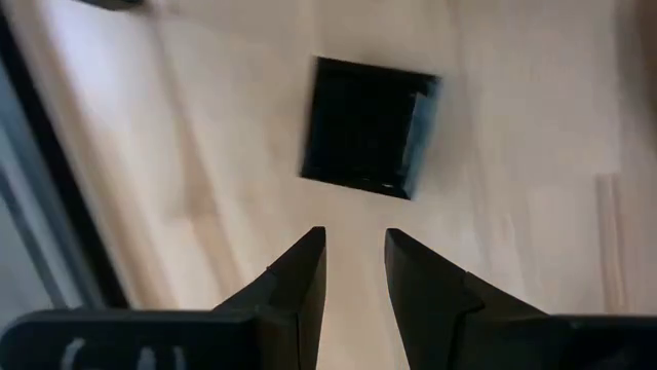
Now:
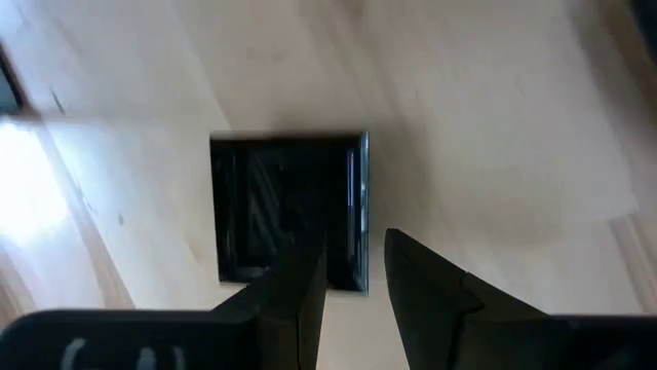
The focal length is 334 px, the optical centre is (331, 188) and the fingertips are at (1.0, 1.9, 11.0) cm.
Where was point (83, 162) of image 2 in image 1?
[187, 61]
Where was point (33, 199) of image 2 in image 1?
[135, 87]
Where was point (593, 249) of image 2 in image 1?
[579, 196]
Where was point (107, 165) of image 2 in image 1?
[209, 68]
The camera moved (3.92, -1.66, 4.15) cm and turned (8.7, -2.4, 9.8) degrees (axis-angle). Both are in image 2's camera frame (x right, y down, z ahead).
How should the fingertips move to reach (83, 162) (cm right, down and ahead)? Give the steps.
Same point in image 1: (187, 61)
Lens distortion: small
Corrected for the turn = (187, 61) rotated by (-8.7, 2.4, -9.8) degrees = (194, 141)
Shift in x = 194 - 83 = 111 px
Pixels from centre = 194 - 331 = -137 px
Depth = (focal length * move right - pixels from centre * move ahead) / shift = (334 * 3.92 - (-137) * 4.15) / 111 = (1309.28 - (-568.55)) / 111 = 1877.83 / 111 = 16.9 cm
Right of the camera ~ -12.7 cm
Down from the camera ~ -1.3 cm
From the fingertips = (right, down, depth) - fingertips = (-12.7, -1.3, 16.9) - (1.0, 1.9, 11.0) = (-13.7, -3.2, 5.9) cm
Between the fingers? no
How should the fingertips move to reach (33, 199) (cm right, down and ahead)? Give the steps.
Same point in image 1: (135, 87)
Lens distortion: small
Corrected for the turn = (135, 87) rotated by (-8.7, 2.4, -9.8) degrees = (149, 173)
Shift in x = 149 - 33 = 116 px
Pixels from centre = 149 - 331 = -182 px
Depth = (focal length * move right - pixels from centre * move ahead) / shift = (334 * 3.92 - (-182) * 4.15) / 116 = (1309.28 - (-755.3)) / 116 = 2064.58 / 116 = 17.8 cm
Right of the camera ~ -16.1 cm
Down from the camera ~ 0.6 cm
From the fingertips = (right, down, depth) - fingertips = (-16.1, 0.6, 17.8) - (1.0, 1.9, 11.0) = (-17.1, -1.3, 6.8) cm
Between the fingers? no
